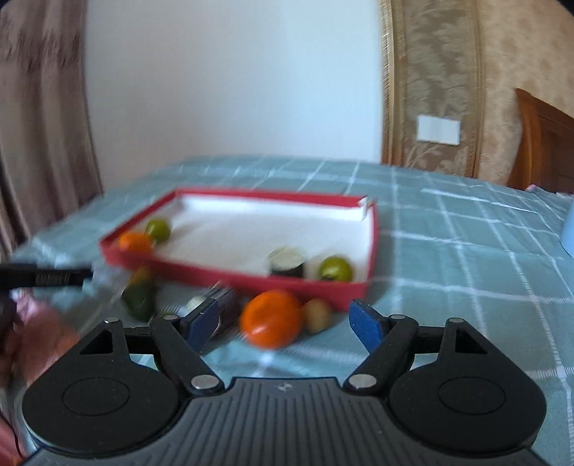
| the small tan fruit at pixel (316, 314) distance from viewpoint | 0.200 metres |
| the spot at (125, 299) range from camera | 0.213 metres |
| true distance the small tan fruit at pixel (316, 314) to the spot at (427, 30) | 0.987 metres |
